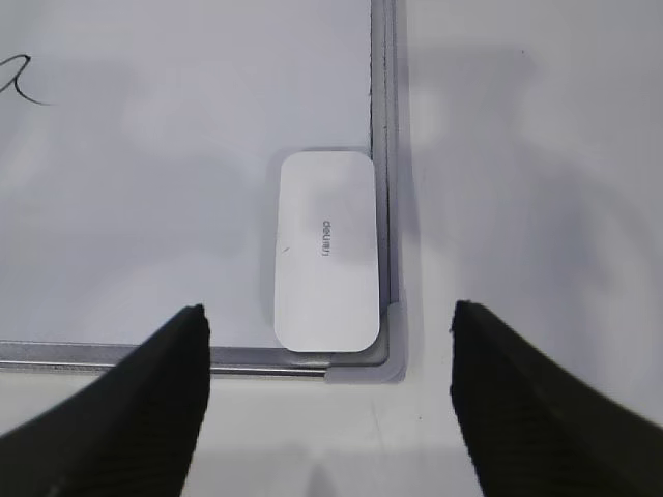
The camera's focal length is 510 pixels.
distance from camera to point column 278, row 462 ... 29.0 centimeters
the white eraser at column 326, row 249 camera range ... 31.7 centimeters
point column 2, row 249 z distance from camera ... 33.8 centimeters
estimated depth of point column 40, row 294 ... 32.4 centimeters
